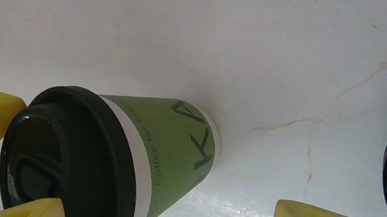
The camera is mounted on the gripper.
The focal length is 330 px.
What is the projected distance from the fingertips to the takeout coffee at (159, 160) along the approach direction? About 0.057 m along the axis.
